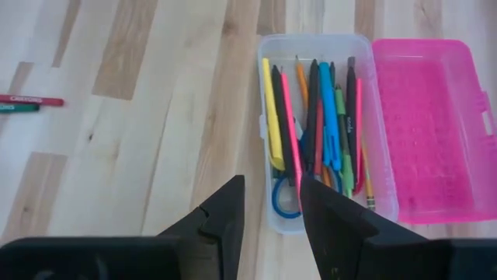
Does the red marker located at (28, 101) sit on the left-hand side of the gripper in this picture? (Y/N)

Y

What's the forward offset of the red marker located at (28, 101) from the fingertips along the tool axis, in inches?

7

